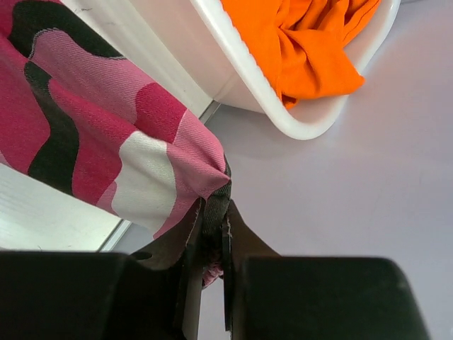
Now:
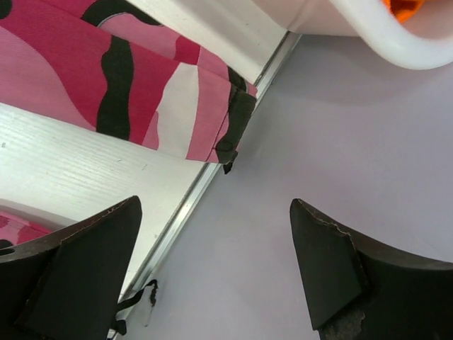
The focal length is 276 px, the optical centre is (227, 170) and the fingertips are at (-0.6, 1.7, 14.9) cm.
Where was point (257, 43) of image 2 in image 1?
[191, 105]
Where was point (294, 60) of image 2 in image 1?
[214, 121]
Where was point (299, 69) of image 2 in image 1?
[218, 128]
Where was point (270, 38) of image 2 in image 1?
[201, 103]
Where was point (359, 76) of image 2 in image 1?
[263, 139]
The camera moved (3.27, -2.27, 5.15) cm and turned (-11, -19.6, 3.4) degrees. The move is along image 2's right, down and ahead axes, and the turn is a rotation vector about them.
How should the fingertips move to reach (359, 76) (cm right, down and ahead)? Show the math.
Same point in image 1: (263, 139)
Lens distortion: small
Without the rotation = (263, 139) rotated by (11, 19.6, -3.4) degrees = (368, 70)
Disparity in x = 368 - 359 = 9 px, too small to triangulate
Depth by eye ≈ 24.2 cm
Right of the camera = (x - centre x) × depth / focal length = (359 - 227) × 24.2 / 276 = 11.6 cm
Down from the camera = (y - centre y) × depth / focal length = (76 - 170) × 24.2 / 276 = -8.2 cm
From the fingertips = (right, down, depth) - fingertips = (11.6, -8.2, 24.2) - (-0.6, 1.7, 14.9) = (12.2, -9.9, 9.3) cm
Between the fingers? no
